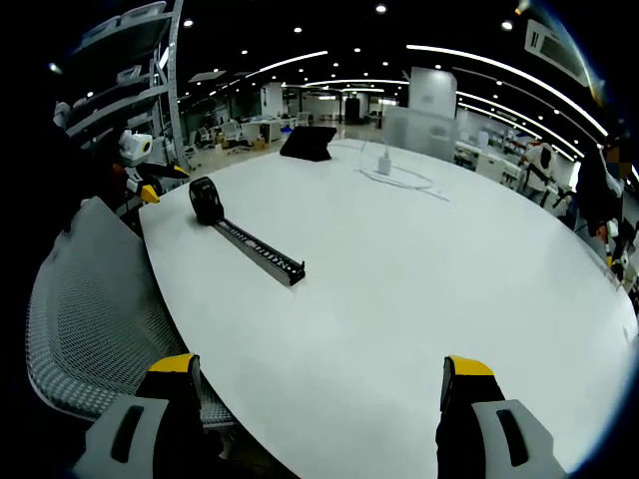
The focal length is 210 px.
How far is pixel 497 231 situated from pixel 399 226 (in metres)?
0.245

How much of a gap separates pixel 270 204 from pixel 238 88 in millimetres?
6209

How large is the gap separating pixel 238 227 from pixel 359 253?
208 millimetres

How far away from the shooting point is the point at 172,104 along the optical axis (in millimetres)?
717

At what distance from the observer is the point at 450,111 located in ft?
9.696

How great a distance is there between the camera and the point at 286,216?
364 millimetres

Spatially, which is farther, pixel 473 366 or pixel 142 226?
pixel 142 226

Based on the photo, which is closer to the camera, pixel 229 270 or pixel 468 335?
pixel 468 335

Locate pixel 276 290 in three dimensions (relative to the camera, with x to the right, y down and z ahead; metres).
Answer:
(-0.052, 0.043, 0.239)

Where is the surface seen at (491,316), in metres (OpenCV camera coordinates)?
(0.214, 0.079, 0.192)

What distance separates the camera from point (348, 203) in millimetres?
398

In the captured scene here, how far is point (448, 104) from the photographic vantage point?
290.7cm

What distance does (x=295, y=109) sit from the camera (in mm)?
4964

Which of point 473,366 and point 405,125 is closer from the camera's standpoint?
point 473,366

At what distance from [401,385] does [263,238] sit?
270 mm

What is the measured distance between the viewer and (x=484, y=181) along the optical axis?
590 mm

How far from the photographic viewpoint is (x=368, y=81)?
14.056 ft

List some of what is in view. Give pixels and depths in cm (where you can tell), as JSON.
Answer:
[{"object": "grey mesh chair", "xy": [96, 318]}, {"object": "case", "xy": [207, 200], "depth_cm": 34.7}]
